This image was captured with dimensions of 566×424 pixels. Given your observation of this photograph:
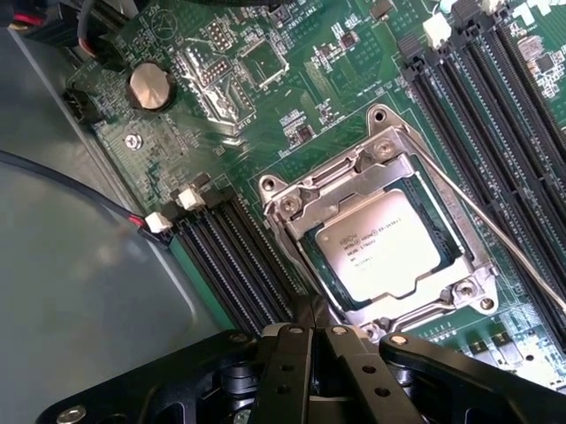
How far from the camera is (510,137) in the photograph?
135mm

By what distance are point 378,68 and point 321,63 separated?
0.077 ft

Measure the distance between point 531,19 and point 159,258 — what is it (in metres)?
0.187

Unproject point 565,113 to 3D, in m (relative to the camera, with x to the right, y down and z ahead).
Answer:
(0.109, -0.040, 0.133)

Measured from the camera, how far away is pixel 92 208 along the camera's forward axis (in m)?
0.153

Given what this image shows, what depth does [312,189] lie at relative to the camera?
15.5 centimetres

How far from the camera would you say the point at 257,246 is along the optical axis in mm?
167

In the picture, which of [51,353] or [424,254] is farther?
[424,254]

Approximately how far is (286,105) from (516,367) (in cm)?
15.8

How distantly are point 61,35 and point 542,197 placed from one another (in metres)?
0.205

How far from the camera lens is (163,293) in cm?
16.5

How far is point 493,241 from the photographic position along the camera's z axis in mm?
147

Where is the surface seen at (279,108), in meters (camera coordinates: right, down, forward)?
(-0.001, -0.048, 0.154)

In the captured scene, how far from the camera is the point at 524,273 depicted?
0.477ft

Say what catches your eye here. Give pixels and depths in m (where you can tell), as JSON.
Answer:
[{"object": "cpu", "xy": [381, 241], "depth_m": 0.150}, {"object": "thin wire lever", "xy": [501, 236]}]

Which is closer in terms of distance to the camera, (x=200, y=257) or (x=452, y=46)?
(x=452, y=46)

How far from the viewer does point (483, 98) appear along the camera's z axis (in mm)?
134

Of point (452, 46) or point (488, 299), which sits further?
point (488, 299)
